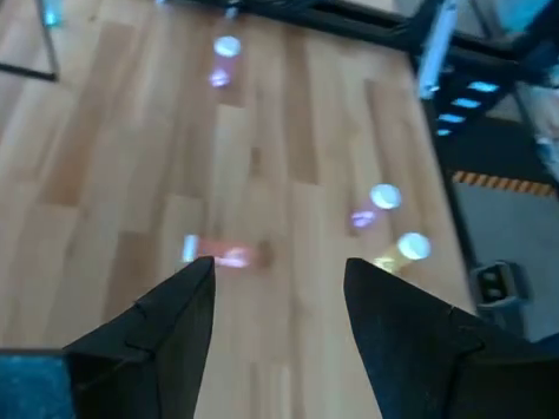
From the camera's perspective, should a hand pushing the pale round cap at (413,246) sideways away from the gripper start on its right or left side? Answer: left
To avoid crossing, the arm entering from the image's left edge should take which object, the pink bottle at (228,46) or the pale round cap at (413,246)? Answer: the pink bottle
